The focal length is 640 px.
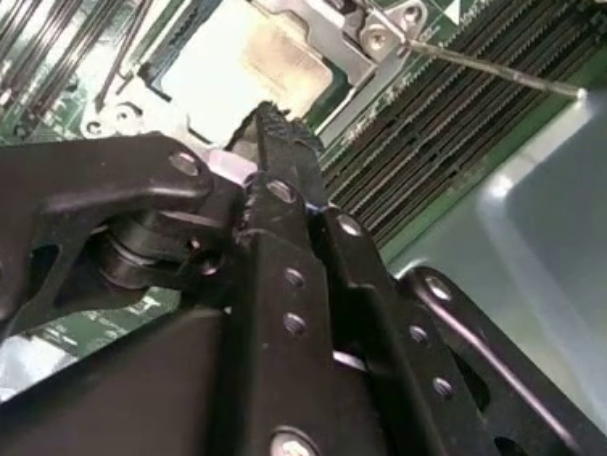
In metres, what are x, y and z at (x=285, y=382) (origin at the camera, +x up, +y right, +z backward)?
(-0.017, -0.002, -0.073)

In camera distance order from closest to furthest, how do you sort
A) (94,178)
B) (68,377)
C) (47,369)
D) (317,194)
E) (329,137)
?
(68,377)
(94,178)
(317,194)
(329,137)
(47,369)

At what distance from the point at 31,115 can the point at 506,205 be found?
0.16m

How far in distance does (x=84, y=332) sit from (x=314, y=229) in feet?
0.55

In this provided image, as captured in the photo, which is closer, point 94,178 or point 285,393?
point 285,393

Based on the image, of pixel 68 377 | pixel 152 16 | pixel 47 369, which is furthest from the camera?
pixel 47 369

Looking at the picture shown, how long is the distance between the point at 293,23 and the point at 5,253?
13.9 cm

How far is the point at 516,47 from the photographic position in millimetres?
206

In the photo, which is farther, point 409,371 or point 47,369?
point 47,369

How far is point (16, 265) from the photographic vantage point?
7.0 cm

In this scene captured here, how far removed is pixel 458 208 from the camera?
238mm

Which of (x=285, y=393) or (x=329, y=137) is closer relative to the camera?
(x=285, y=393)

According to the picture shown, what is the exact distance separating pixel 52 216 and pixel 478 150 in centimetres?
17.2

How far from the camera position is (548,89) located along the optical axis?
216mm

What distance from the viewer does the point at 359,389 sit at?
3.60 inches

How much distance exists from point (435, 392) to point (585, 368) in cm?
10.0

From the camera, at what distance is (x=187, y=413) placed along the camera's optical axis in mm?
71

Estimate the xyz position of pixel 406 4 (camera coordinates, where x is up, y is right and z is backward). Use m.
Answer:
(0.068, 0.031, -0.194)

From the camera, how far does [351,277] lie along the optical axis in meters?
0.11

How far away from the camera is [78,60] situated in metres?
0.19

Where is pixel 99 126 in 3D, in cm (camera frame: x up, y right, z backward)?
(3.4, -6.9, -21.0)

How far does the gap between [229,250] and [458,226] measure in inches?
5.69

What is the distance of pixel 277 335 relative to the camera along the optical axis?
0.263 feet
